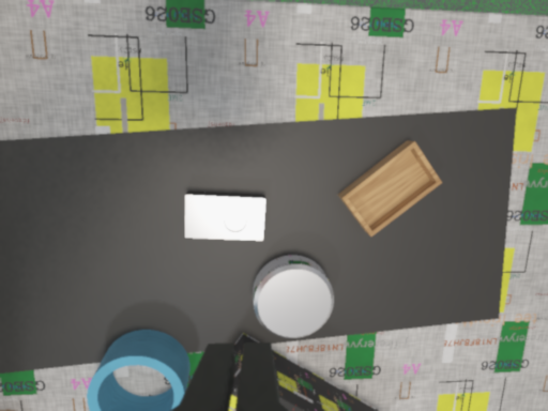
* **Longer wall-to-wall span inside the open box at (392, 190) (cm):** 8.4
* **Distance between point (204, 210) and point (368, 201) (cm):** 17.4
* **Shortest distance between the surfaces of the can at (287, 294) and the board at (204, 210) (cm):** 3.0
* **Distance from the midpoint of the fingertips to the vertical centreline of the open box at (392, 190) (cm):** 16.0
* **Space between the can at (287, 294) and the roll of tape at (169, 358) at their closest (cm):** 9.7
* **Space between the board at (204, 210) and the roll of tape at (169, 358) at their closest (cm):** 12.0
